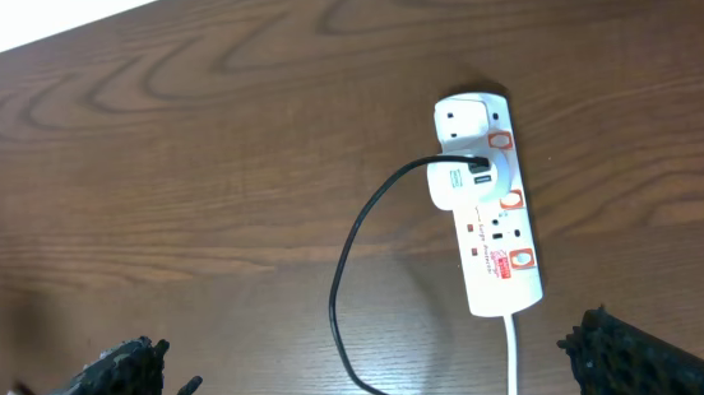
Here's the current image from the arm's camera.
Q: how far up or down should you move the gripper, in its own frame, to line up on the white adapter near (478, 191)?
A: You'd move 6.2 centimetres down.
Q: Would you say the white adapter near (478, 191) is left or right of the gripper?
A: Right, as far as I can tell.
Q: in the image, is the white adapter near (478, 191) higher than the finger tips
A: Yes.
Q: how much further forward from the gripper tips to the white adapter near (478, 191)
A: Around 25.4 centimetres forward.
